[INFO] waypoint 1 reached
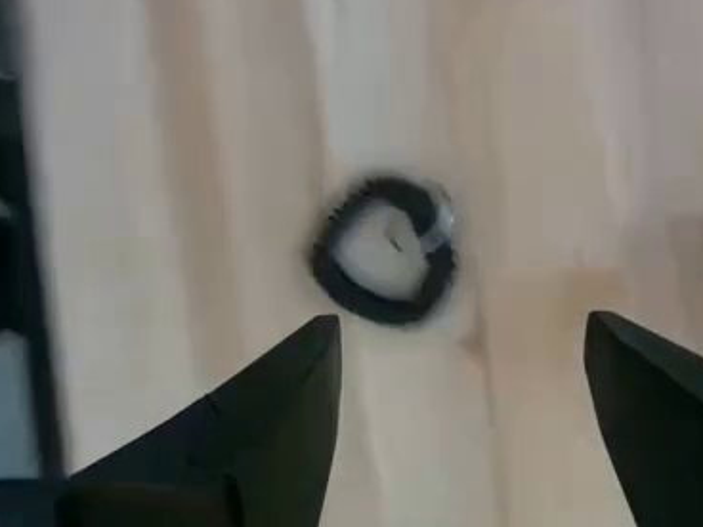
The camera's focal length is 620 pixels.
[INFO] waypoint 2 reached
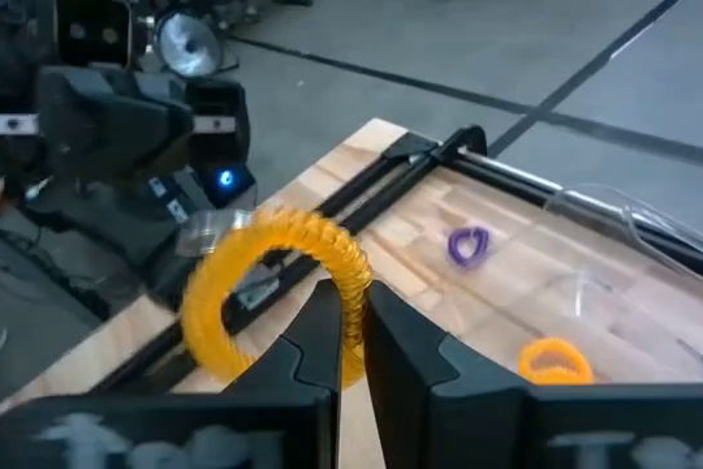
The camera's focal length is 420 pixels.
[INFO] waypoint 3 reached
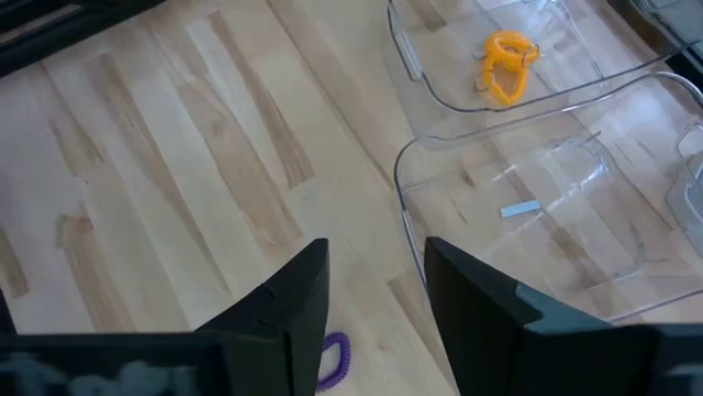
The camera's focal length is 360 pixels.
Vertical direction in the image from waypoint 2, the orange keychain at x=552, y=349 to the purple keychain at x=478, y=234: up.
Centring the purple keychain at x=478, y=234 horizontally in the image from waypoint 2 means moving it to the left.
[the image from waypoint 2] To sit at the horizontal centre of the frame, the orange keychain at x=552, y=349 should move left.
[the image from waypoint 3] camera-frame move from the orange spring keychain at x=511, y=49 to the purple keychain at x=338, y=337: 0.190 m to the left, 0.292 m down and 0.065 m back
